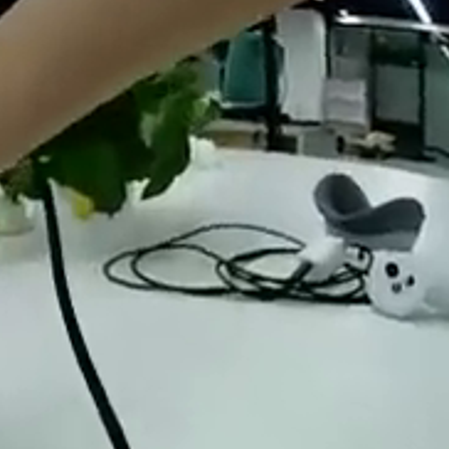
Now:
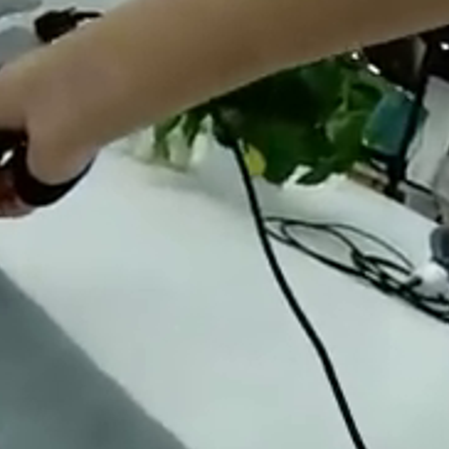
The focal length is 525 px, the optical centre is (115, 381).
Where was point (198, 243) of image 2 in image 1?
[18, 344]
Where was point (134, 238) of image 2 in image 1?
out of view
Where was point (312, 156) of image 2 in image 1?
[135, 171]
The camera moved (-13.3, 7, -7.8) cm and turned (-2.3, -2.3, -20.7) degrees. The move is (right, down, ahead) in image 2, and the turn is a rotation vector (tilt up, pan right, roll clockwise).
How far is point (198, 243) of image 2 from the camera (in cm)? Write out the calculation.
Same point in image 1: (18, 344)
Lens distortion: too large to triangulate
Depth ~ 52.9 cm
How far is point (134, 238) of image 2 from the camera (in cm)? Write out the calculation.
Same point in image 1: out of view, so can't triangulate
Depth ~ 49.3 cm
